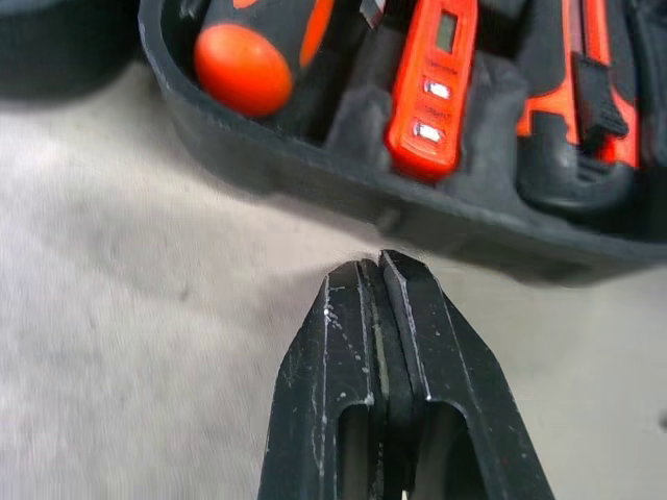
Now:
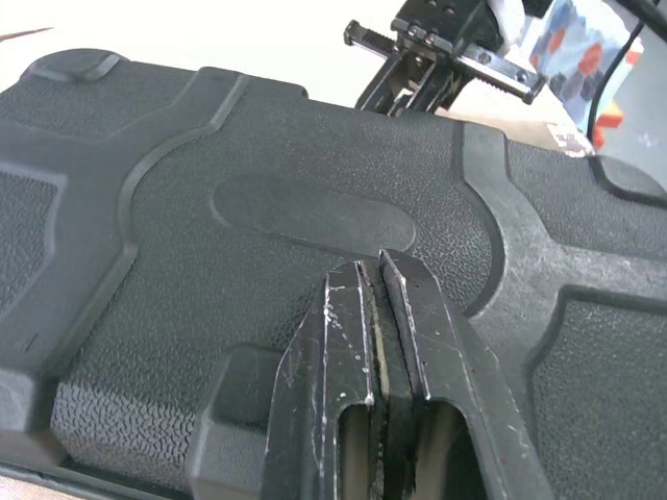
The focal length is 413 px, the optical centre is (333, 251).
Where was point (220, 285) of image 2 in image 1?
out of view
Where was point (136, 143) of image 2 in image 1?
out of view
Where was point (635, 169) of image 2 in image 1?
out of view
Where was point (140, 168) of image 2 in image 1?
out of view
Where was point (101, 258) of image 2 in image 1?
out of view
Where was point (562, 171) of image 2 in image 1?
out of view
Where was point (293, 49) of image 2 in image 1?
out of view
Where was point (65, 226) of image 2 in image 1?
out of view
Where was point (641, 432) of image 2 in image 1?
out of view
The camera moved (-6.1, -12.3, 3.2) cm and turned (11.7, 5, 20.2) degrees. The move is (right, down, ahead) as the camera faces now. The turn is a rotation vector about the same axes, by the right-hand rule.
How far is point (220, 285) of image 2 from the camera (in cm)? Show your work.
Match in image 1: out of view, so can't triangulate
Depth by eye ≈ 11.2 cm
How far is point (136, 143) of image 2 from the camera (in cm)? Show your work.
Match in image 1: out of view, so can't triangulate
Depth by eye ≈ 15.0 cm
